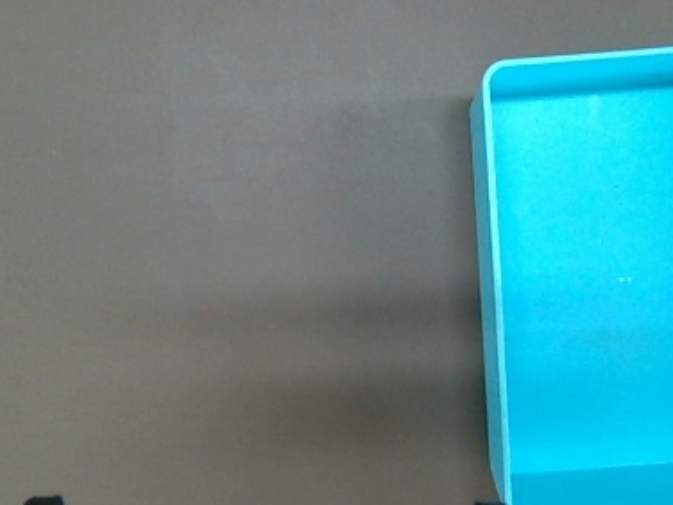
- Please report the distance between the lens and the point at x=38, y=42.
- 53.2 cm
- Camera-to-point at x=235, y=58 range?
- 53.1 cm
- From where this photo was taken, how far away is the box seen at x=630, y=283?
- 53.8 cm
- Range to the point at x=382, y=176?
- 53.7 cm
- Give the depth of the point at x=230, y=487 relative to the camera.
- 56.3 cm
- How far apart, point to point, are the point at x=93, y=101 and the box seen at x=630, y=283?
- 44.0 cm
